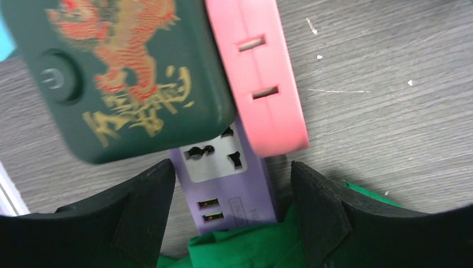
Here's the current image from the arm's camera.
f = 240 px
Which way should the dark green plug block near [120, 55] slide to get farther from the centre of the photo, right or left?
Left
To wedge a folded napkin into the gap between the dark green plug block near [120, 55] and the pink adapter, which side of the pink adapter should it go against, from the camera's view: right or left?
Left
